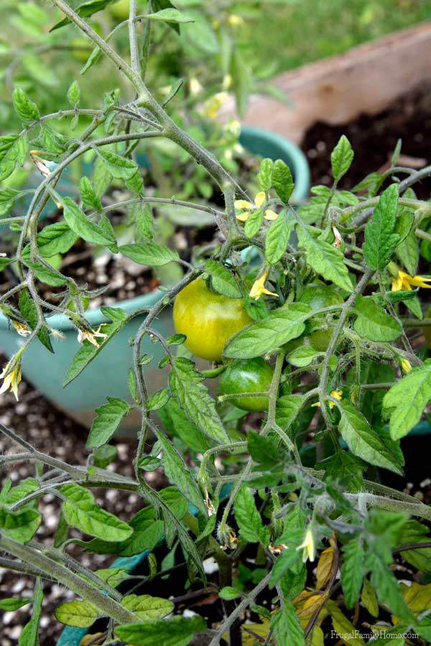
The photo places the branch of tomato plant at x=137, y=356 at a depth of 70cm.
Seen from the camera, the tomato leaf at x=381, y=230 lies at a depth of 69cm.
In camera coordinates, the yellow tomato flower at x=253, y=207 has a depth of 74cm.
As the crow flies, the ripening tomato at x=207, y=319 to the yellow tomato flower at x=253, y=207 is 9cm.
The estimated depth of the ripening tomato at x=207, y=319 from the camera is 77cm.
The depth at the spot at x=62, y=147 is 72cm.
